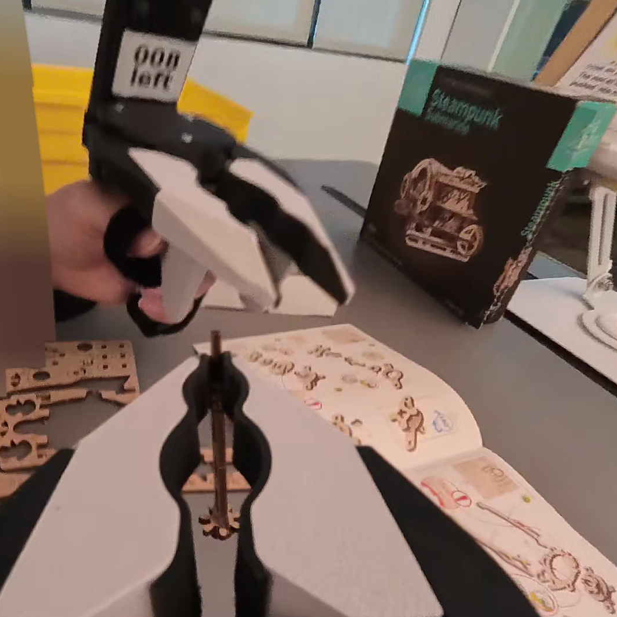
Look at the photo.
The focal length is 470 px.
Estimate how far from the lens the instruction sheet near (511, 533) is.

25.0 cm.

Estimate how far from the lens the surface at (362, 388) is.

30.8 cm.

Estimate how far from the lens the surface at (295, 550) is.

6.9 cm.

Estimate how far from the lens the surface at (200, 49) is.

272.9 cm.

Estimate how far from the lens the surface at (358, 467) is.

8.9 cm.

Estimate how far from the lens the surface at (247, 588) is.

6.8 cm.

